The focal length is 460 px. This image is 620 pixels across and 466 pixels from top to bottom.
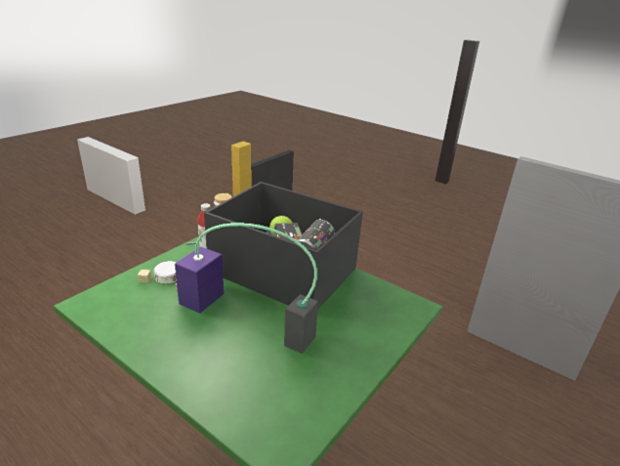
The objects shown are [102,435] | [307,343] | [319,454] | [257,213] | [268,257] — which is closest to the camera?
[319,454]

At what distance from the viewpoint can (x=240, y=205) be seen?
1.545 metres

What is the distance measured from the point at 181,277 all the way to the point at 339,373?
0.515 metres

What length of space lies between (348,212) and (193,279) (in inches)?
21.03

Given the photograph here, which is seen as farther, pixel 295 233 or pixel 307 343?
pixel 295 233

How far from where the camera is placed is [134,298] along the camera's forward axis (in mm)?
1365

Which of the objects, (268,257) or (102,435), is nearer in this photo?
(268,257)

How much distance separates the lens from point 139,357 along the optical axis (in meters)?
1.162

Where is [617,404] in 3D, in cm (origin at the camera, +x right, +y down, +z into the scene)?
(148.0, 82.7, 219.1)

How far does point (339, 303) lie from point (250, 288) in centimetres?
28.2

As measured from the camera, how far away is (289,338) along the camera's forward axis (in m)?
1.199

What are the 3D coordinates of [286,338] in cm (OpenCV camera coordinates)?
(-6.2, 27.9, 120.5)

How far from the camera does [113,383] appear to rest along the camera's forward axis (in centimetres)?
214.1

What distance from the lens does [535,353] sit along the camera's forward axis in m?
2.383

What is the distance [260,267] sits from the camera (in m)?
1.369

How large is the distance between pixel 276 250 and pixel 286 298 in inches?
6.30

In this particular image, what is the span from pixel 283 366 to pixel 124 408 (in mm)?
1229

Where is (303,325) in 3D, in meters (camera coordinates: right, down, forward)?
(-0.017, 0.235, 1.154)

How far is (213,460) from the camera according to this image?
1.831 metres

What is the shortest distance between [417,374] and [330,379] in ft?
4.284

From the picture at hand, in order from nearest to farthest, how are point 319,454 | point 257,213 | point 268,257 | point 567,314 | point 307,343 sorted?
1. point 319,454
2. point 307,343
3. point 268,257
4. point 257,213
5. point 567,314

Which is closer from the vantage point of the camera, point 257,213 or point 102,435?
point 257,213

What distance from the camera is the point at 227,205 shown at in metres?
1.481
